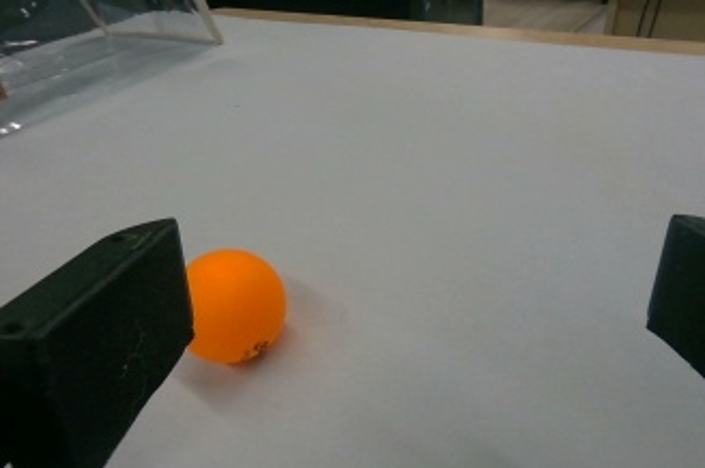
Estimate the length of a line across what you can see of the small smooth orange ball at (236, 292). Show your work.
True size ≈ 3.8 cm
Endpoints: (236, 250), (236, 361)
Size in the image = 361 - 250 = 111 px
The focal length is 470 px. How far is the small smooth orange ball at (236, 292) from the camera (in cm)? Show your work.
Depth = focal length * true size / size in the image = 470 * 3.8 / 111 = 16.1 cm
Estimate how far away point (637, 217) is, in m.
0.206
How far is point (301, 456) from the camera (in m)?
0.140
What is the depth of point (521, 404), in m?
0.144
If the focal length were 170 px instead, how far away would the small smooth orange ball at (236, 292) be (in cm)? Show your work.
Depth = focal length * true size / size in the image = 170 * 3.8 / 111 = 5.8 cm
